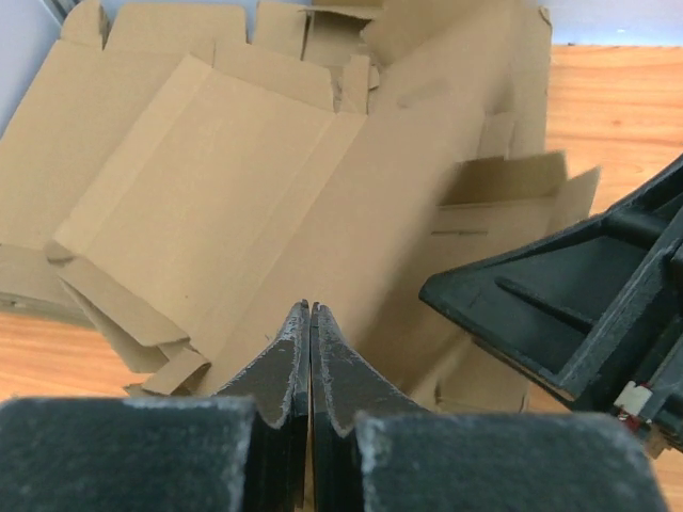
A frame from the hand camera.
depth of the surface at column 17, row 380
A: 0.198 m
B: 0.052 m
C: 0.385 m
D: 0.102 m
C

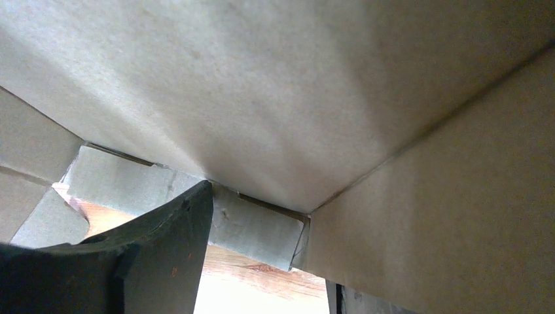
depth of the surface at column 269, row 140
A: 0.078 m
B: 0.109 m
A

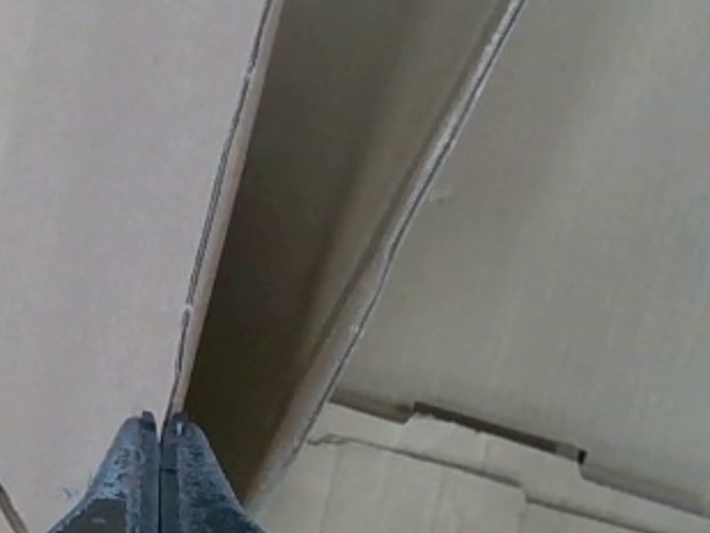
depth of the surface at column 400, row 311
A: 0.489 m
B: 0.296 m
B

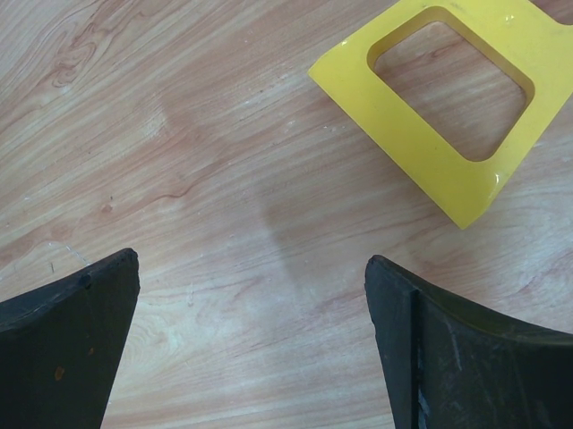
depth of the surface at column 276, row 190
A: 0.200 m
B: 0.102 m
A

